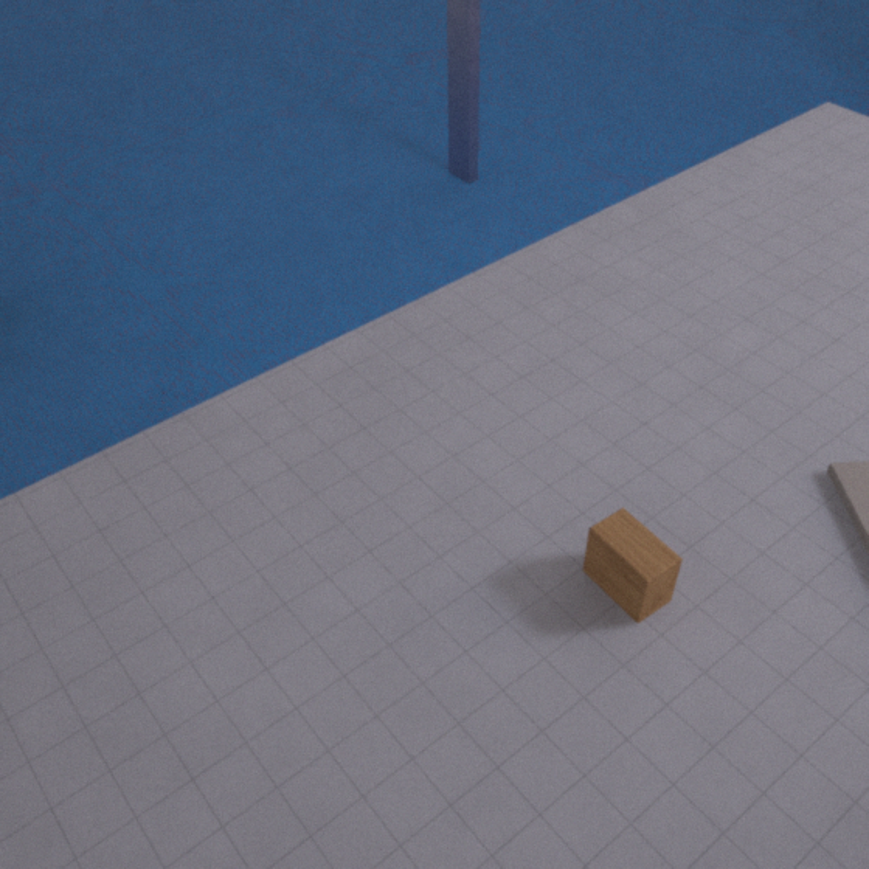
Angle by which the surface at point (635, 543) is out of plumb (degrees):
90°
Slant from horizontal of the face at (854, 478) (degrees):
0°
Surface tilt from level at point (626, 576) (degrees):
90°
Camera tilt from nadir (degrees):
46°
